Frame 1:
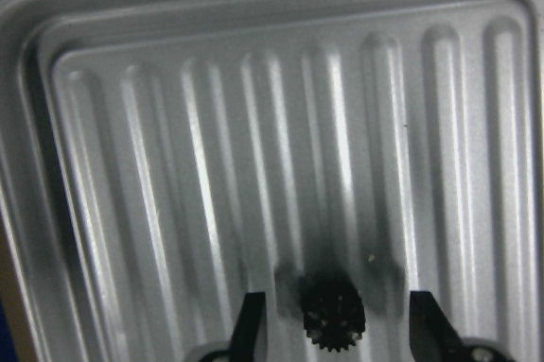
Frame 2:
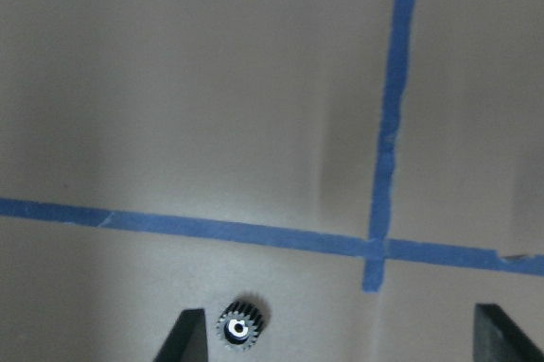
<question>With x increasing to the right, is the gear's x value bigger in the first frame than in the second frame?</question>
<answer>yes</answer>
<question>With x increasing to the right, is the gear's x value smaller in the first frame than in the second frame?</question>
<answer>no</answer>
